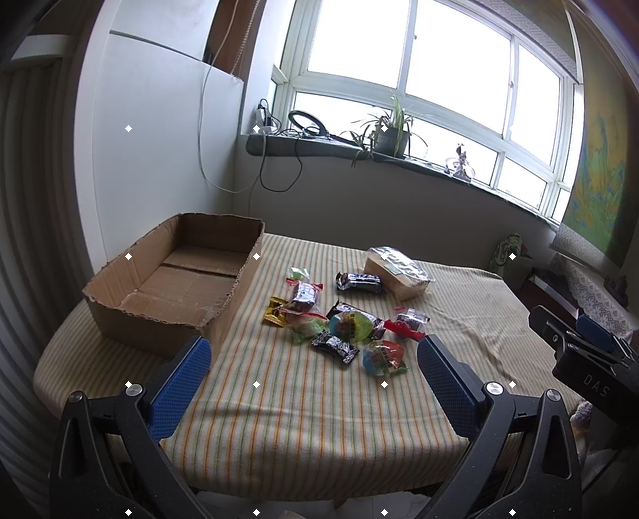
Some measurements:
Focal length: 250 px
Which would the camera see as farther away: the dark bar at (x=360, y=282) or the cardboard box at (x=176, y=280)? dark bar
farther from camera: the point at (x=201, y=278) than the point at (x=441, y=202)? no
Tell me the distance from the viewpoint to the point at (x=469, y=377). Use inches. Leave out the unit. 2.7
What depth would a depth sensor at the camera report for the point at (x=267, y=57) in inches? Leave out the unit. 29.1
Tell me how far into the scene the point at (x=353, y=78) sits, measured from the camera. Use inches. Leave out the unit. 47.6
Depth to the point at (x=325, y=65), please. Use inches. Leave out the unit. 46.8
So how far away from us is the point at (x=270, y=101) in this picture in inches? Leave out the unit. 47.8
